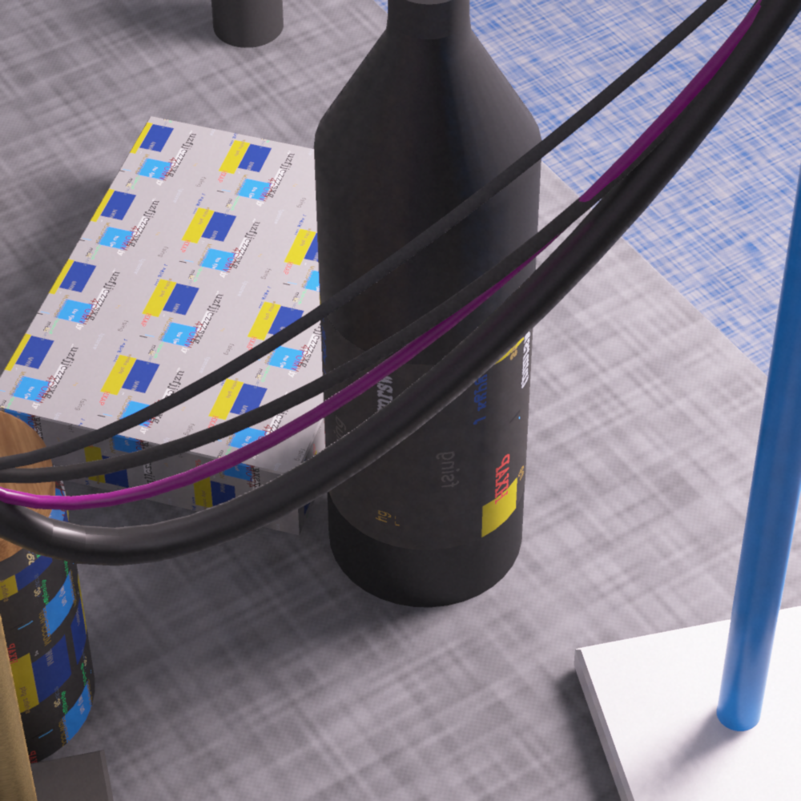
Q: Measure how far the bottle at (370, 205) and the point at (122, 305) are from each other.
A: ~10.6 in.
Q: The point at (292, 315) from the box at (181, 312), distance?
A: ~2.1 in.
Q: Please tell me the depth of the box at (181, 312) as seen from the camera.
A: ~45.4 in.
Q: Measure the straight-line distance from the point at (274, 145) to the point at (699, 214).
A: ~49.7 in.
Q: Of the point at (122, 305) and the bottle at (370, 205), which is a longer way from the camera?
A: The point at (122, 305).
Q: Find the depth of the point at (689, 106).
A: ~30.3 in.
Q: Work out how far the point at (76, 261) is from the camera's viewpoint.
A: ~46.4 in.
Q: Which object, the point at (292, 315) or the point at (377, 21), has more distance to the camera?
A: The point at (377, 21).
